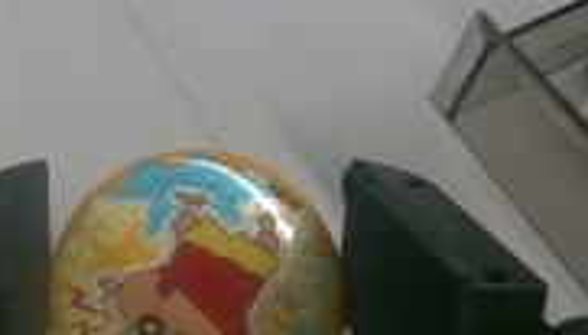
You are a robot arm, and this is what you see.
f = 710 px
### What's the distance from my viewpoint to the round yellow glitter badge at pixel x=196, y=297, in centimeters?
around 8.4 centimeters

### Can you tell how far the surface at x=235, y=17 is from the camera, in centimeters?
around 21.7 centimeters

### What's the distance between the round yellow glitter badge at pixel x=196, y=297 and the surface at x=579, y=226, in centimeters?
around 13.8 centimeters

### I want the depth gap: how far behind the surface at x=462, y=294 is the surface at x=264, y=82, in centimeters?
around 13.3 centimeters

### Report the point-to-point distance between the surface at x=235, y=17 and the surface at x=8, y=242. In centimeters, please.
around 15.4 centimeters

